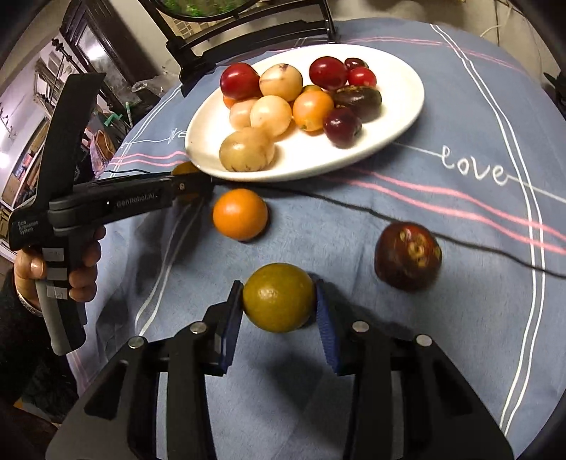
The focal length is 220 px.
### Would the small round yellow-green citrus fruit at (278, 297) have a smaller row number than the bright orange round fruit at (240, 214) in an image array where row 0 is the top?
no

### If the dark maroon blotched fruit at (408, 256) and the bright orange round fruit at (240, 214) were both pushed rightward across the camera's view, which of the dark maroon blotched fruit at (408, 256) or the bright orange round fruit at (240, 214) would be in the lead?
the dark maroon blotched fruit

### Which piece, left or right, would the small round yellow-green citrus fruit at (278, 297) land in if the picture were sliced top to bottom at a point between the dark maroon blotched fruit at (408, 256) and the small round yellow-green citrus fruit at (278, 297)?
left

